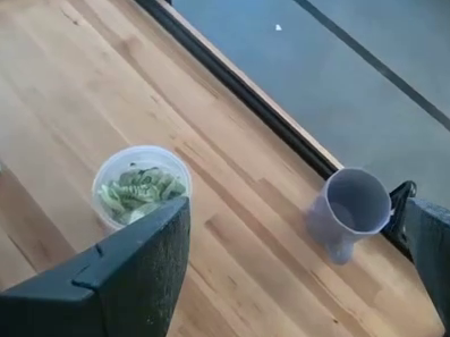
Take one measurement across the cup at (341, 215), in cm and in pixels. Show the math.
Physical span ~ 11.7 cm
Edge pixels: (316, 241), (379, 180)
Span in pixels = sqrt((379 - 316)**2 + (241 - 180)**2) = 88 px
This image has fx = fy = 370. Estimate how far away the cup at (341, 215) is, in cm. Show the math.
Distance = focal length * physical span / span in pixels = 370 * 11.7 / 88 = 49.2 cm
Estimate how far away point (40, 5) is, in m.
0.609
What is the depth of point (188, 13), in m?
1.857
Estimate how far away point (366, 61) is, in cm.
198.3
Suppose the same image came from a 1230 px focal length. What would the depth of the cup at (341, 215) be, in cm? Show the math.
Distance = focal length * physical span / span in pixels = 1230 * 11.7 / 88 = 163.5 cm
